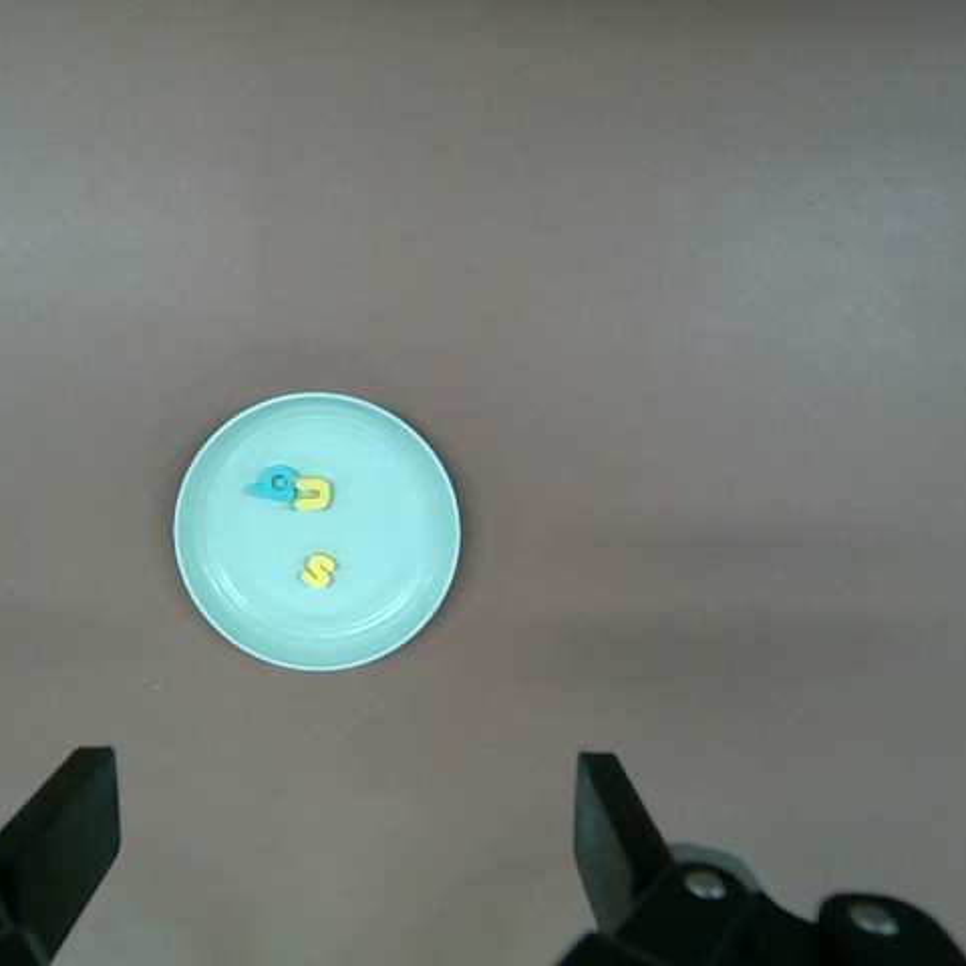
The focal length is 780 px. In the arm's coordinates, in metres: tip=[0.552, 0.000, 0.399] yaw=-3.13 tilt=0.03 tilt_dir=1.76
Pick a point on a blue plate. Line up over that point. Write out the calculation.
Blue plate: pixel (389, 522)
Where the gripper would land: (381, 488)
Error right in the image ~ 0.005 m
Error up in the image ~ -0.024 m
Image right, in the arm's axes = (cos(yaw), sin(yaw)) = (cos(-3.13), sin(-3.13)) = (-1.000, -0.012)
Image up, in the arm's axes = (-sin(yaw), cos(yaw)) = (0.012, -1.000)
Move = error right * image right + error up * image up = 0.005 * (-1.000, -0.012) + (-0.024) * (0.012, -1.000) = (-0.005, 0.024) m
Target = tip + move = (0.552, 0.000) + (-0.005, 0.024) = (0.547, 0.024) m
Distance to move = sqrt((-0.005)**2 + 0.024**2) = 0.025 m
Already lined up (within 0.02 m)? 0.025 >= 0.02, so no
